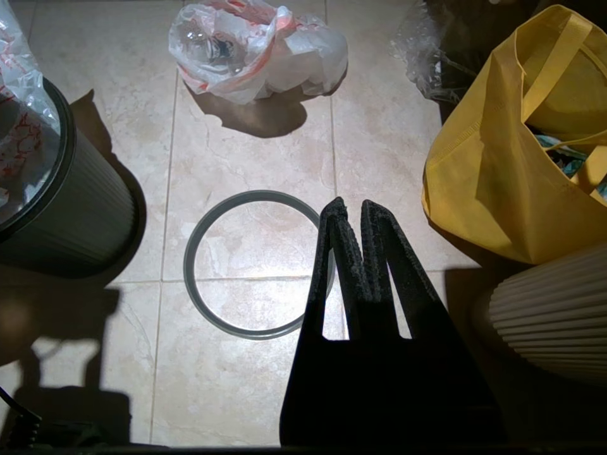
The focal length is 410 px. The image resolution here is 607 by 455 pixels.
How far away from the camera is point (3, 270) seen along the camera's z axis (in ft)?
2.589

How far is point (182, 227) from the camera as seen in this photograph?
829 mm

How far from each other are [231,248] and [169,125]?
32.0cm

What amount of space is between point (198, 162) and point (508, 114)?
606mm

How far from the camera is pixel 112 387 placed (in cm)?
71.2

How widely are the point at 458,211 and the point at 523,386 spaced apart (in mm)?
351

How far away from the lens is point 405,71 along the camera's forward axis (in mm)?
1024

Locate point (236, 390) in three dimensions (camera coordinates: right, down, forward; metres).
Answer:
(-0.117, 0.283, 0.712)

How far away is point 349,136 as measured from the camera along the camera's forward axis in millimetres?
942

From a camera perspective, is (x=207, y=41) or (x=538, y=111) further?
(x=207, y=41)

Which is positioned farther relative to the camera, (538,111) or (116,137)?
(116,137)

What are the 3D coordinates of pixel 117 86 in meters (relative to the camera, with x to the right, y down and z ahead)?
(-0.428, -0.323, 0.964)

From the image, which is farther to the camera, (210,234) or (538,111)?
(210,234)

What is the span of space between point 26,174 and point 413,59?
85.7 centimetres

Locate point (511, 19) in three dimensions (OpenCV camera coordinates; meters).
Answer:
(0.524, -0.526, 1.008)

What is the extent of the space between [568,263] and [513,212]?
0.607 feet

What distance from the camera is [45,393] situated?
2.322ft

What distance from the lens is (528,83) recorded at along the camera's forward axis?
1.754ft

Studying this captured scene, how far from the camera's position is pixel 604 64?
0.465m

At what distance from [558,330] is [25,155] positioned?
71.3cm

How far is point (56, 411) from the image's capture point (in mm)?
698
